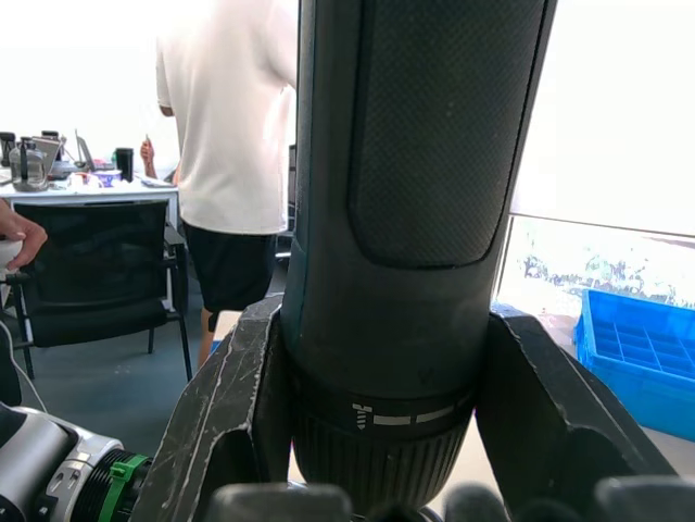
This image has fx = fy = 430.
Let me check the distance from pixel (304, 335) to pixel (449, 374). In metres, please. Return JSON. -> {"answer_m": 0.026}
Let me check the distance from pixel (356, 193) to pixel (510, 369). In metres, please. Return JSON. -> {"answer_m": 0.040}
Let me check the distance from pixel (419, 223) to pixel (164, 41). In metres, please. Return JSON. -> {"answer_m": 1.154}
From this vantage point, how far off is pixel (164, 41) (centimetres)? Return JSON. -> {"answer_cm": 100.1}
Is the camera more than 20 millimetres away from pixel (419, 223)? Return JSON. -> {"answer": true}
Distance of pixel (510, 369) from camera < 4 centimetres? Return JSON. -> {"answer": false}
